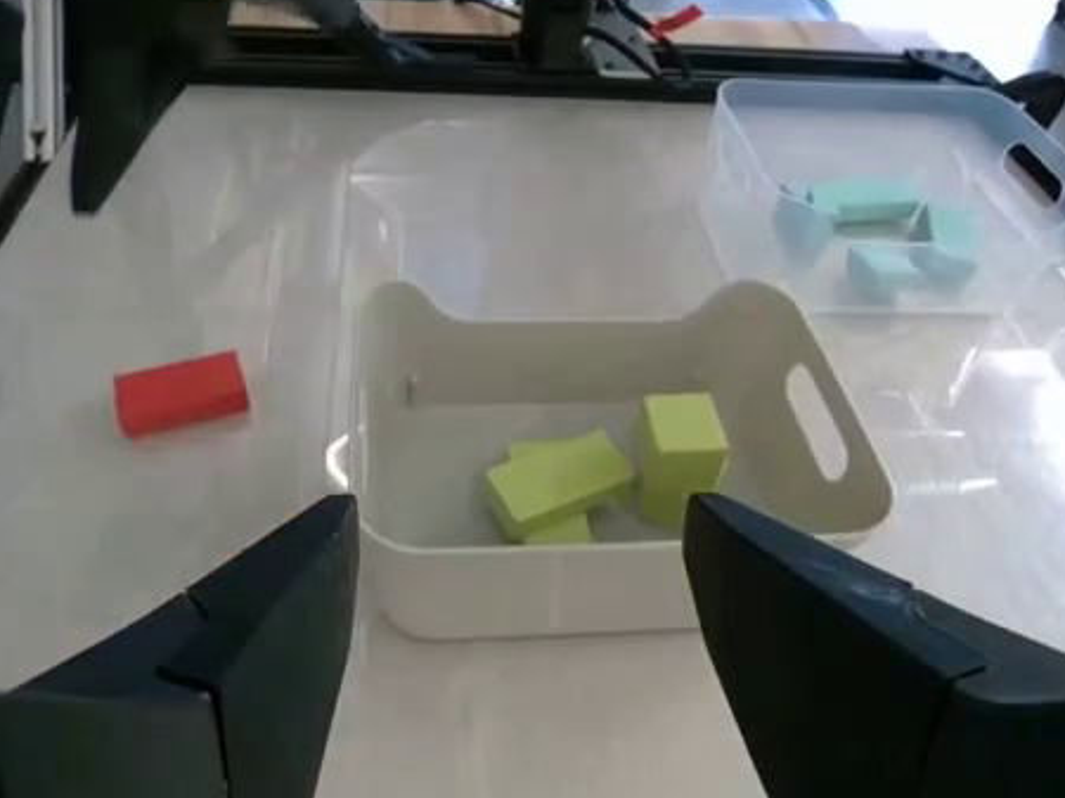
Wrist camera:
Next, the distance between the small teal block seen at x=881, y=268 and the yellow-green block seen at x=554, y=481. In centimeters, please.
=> 24.9 centimeters.
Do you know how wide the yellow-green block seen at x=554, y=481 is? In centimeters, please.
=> 3.2 centimeters.
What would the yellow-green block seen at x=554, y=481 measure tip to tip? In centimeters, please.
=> 6.4 centimeters.
